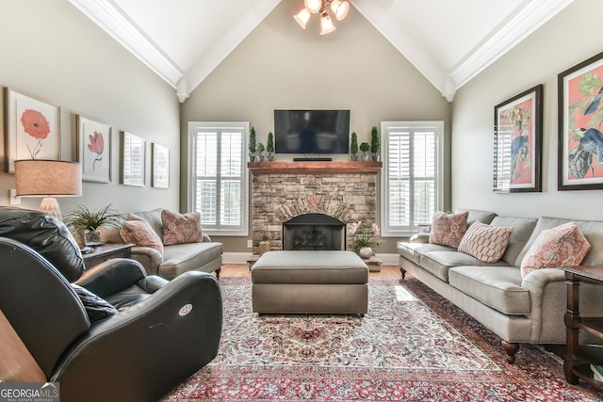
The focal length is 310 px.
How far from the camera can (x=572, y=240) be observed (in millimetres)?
2225

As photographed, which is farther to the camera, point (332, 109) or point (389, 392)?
point (332, 109)

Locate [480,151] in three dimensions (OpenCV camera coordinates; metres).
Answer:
(2.50, -0.70, 4.32)

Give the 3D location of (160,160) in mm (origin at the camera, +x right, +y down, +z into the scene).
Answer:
(-2094, -602, 4590)

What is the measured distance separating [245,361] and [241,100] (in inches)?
165

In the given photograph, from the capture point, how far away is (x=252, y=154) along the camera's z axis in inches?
197

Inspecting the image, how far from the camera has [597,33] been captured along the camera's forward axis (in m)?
2.52

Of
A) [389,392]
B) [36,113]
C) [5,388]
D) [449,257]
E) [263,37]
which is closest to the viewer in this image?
[5,388]

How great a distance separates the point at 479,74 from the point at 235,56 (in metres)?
3.75

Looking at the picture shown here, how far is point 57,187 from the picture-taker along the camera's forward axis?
2189mm

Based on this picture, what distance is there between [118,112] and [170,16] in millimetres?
1409

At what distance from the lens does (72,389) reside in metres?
1.21

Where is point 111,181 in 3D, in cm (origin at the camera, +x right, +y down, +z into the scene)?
(-217, -23, 354)

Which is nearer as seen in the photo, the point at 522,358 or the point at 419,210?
the point at 522,358

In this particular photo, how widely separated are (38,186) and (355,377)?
2.46 m

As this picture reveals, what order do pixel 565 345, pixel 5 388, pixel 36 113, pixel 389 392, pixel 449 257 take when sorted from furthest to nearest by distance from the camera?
pixel 449 257
pixel 36 113
pixel 565 345
pixel 389 392
pixel 5 388

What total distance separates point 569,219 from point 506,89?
6.22 feet

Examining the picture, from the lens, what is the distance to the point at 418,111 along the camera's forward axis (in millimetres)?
5156

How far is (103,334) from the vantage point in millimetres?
1252

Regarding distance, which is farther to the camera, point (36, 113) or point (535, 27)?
point (535, 27)

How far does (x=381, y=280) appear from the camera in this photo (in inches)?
166

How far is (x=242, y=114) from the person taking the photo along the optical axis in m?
5.18

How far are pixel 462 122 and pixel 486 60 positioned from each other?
0.98 meters
